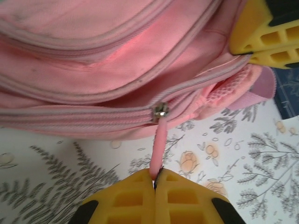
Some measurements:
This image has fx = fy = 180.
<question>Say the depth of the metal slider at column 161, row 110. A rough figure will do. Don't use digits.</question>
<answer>nine centimetres</answer>
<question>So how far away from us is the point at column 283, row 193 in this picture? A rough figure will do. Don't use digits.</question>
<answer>eighteen centimetres</answer>
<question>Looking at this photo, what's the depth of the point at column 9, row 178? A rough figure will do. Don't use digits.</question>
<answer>twelve centimetres</answer>
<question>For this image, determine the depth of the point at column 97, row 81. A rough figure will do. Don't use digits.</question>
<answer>eleven centimetres</answer>
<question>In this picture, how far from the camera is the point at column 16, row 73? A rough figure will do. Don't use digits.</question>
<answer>ten centimetres</answer>
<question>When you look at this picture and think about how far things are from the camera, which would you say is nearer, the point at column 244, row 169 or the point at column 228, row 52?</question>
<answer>the point at column 228, row 52</answer>
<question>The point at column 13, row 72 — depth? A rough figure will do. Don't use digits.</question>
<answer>ten centimetres</answer>
